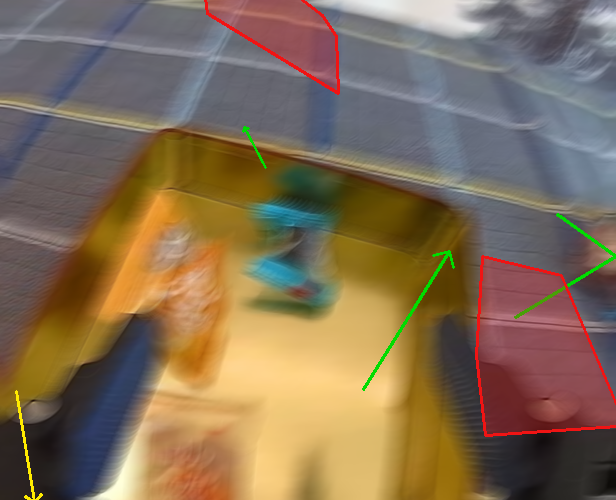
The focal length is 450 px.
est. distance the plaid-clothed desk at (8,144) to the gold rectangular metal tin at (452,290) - 303 mm.
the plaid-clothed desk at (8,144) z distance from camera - 259 mm.
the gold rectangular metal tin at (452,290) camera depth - 227 mm.
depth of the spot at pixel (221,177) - 248 mm.
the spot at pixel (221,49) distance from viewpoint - 374 mm.
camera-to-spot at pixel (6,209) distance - 230 mm.
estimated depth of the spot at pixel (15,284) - 206 mm.
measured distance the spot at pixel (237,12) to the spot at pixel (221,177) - 275 mm.
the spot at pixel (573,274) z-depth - 291 mm.
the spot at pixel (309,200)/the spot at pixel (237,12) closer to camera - The spot at pixel (309,200).
